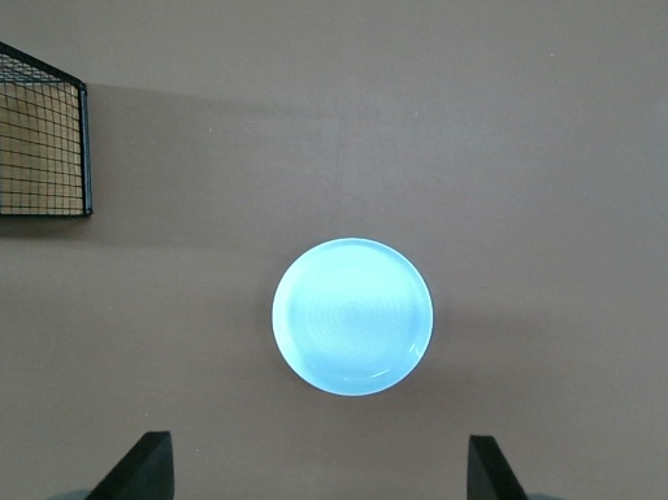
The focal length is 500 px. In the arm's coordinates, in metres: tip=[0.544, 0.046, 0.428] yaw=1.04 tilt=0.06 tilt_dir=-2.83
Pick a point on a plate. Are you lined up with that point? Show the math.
Plate: at (351, 304)
Going straight down, the gripper lands at: (363, 287)
Error right in the image: about -0.015 m
Error up in the image: about -0.020 m
Image right, in the arm's axes = (cos(yaw), sin(yaw)) = (cos(1.04), sin(1.04)) = (0.506, 0.862)
Image up, in the arm's axes = (-sin(yaw), cos(yaw)) = (-0.862, 0.506)
Move = error right * image right + error up * image up = -0.015 * (0.506, 0.862) + (-0.020) * (-0.862, 0.506) = (0.010, -0.023) m
Goal = tip + move = (0.544, 0.046) + (0.010, -0.023) = (0.554, 0.023) m
Length of the move = sqrt(0.010^2 + (-0.023)^2) = 0.025 m
Lined up (within 0.02 m)? 0.025 >= 0.02, so no
